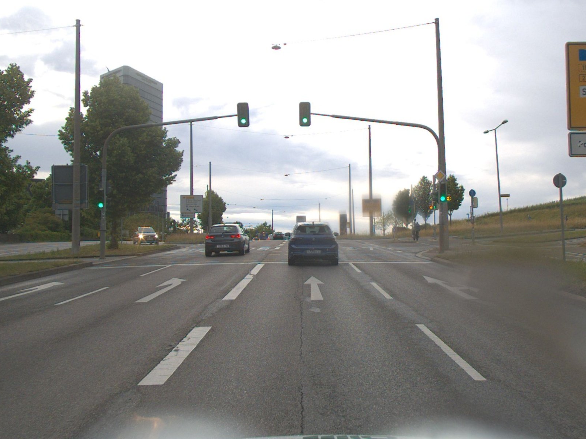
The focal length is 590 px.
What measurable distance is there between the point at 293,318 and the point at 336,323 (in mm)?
736

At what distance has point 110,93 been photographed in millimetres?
34616

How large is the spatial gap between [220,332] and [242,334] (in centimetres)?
35

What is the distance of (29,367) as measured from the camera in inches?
256

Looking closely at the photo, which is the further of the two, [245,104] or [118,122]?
[118,122]

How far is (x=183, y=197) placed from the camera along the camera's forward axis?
62076 mm

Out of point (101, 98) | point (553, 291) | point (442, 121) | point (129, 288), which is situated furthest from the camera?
point (101, 98)

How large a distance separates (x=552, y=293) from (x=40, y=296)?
35.8 feet

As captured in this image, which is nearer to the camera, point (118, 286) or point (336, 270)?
point (118, 286)

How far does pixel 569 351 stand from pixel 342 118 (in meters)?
21.4

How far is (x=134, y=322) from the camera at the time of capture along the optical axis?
927 cm

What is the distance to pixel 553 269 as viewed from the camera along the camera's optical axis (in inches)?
586

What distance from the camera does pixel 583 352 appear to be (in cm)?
681

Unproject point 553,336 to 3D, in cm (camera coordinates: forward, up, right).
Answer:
(775, -148, 347)

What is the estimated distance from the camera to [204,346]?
719cm

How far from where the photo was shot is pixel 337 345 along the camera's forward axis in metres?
7.28

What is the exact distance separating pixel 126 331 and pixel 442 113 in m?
26.2

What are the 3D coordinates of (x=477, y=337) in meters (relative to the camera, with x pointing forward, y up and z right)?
(7.64, -1.47, 2.41)

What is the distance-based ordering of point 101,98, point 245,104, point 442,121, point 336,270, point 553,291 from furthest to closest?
point 101,98 > point 442,121 > point 245,104 > point 336,270 > point 553,291

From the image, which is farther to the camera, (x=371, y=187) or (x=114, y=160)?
(x=371, y=187)

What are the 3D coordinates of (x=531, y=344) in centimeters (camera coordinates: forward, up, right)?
(720, -147, 295)

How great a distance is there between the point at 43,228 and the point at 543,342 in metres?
76.8

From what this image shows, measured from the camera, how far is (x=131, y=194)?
34510mm
